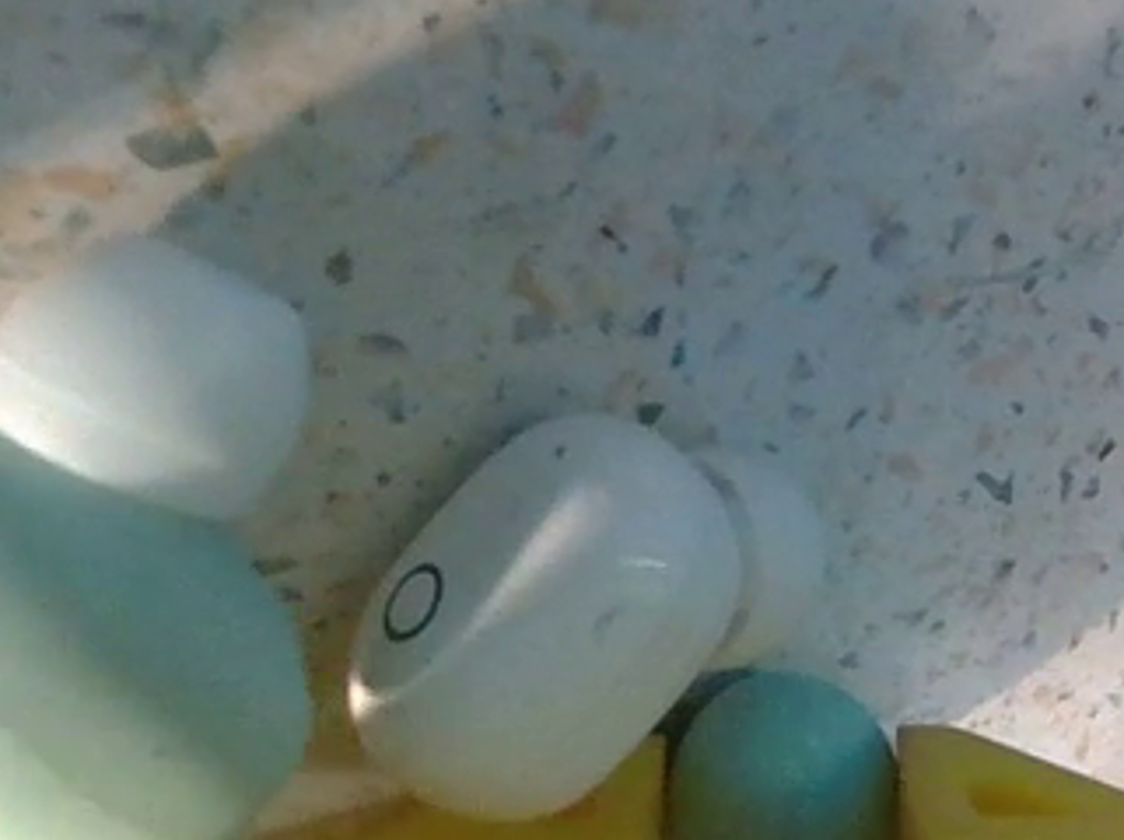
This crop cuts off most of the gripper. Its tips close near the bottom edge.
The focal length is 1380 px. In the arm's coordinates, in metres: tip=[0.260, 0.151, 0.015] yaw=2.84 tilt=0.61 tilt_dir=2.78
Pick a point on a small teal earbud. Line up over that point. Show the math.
Small teal earbud: pixel (779, 817)
Spot straight below the gripper: (778, 803)
Error right in the image ≈ -0.005 m
Error up in the image ≈ 0.008 m
Image right, in the arm's axes = (cos(yaw), sin(yaw)) = (cos(2.84), sin(2.84)) = (-0.955, 0.297)
Image up, in the arm's axes = (-sin(yaw), cos(yaw)) = (-0.297, -0.955)
Move = error right × image right + error up × image up = -0.005 × (-0.955, 0.297) + 0.008 × (-0.297, -0.955) = (0.002, -0.009) m
New position = tip + move = (0.260, 0.151) + (0.002, -0.009) = (0.262, 0.142) m
Distance to move = √(0.002² + (-0.009)²) = 0.009 m
Lined up before the move (within 0.02 m)? 0.009 < 0.02, so yes
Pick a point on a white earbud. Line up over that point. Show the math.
White earbud: pixel (551, 614)
Spot straight below the gripper: (778, 803)
Error right in the image ≈ -0.017 m
Error up in the image ≈ 0.030 m
Image right, in the arm's axes = (cos(yaw), sin(yaw)) = (cos(2.84), sin(2.84)) = (-0.955, 0.297)
Image up, in the arm's axes = (-sin(yaw), cos(yaw)) = (-0.297, -0.955)
Move = error right × image right + error up × image up = -0.017 × (-0.955, 0.297) + 0.030 × (-0.297, -0.955) = (0.007, -0.034) m
New position = tip + move = (0.260, 0.151) + (0.007, -0.034) = (0.267, 0.117) m
Distance to move = √(0.007² + (-0.034)²) = 0.035 m
Lined up before the move (within 0.02 m)? 0.035 ≥ 0.02, so no
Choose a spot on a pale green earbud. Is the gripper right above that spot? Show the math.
Pale green earbud: pixel (50, 649)
Spot straight below the gripper: (778, 803)
Error right in the image ≈ -0.037 m
Error up in the image ≈ 0.040 m
Image right, in the arm's axes = (cos(yaw), sin(yaw)) = (cos(2.84), sin(2.84)) = (-0.955, 0.297)
Image up, in the arm's axes = (-sin(yaw), cos(yaw)) = (-0.297, -0.955)
Move = error right × image right + error up × image up = -0.037 × (-0.955, 0.297) + 0.040 × (-0.297, -0.955) = (0.023, -0.049) m
New position = tip + move = (0.260, 0.151) + (0.023, -0.049) = (0.283, 0.102) m
Distance to move = √(0.023² + (-0.049)²) = 0.054 m
Lined up (within 0.02 m)? 0.054 ≥ 0.02, so no
